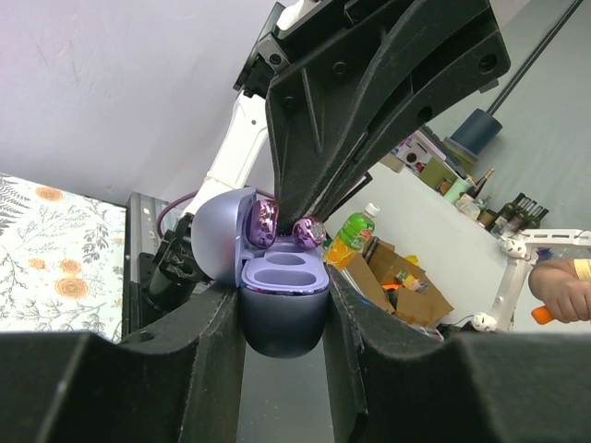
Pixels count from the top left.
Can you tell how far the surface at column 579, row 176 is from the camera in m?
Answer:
2.11 m
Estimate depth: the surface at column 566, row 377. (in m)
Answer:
0.03 m
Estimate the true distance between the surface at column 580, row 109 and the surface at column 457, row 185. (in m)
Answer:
0.81 m
